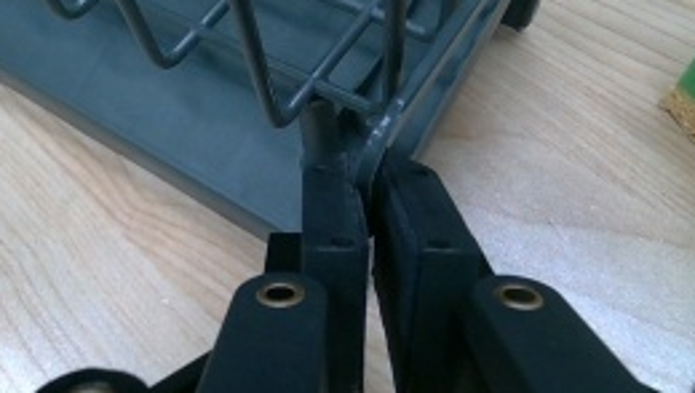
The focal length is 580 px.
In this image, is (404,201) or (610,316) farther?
(610,316)

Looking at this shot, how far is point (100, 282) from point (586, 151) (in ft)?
0.411

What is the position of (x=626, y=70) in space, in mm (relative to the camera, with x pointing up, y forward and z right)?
(34, 161, 76)

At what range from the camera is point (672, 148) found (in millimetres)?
150

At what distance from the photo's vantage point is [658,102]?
156 mm

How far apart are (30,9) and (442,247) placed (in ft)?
0.467

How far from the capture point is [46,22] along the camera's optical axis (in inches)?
6.08

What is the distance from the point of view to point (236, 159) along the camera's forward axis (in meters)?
0.128

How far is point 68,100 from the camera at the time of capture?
14.4cm

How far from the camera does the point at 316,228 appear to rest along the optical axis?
0.269ft

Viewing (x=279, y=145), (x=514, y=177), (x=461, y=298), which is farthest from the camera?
(x=514, y=177)

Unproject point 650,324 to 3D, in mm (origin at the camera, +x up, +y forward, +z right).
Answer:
(-28, 130, 66)

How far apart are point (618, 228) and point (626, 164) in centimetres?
1.8

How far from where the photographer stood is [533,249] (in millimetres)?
138

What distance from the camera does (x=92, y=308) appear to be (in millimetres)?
135

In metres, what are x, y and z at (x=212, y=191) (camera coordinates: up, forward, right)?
(0.001, 0.126, -0.030)

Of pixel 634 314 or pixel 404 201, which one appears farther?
pixel 634 314

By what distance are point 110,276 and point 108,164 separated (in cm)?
3.2

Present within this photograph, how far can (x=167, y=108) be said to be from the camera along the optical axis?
136mm

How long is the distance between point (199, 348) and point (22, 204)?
0.210ft

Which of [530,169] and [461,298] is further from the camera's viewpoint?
[530,169]

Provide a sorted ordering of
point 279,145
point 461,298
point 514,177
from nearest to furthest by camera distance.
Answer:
point 461,298 < point 279,145 < point 514,177

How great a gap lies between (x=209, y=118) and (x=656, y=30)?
0.417ft
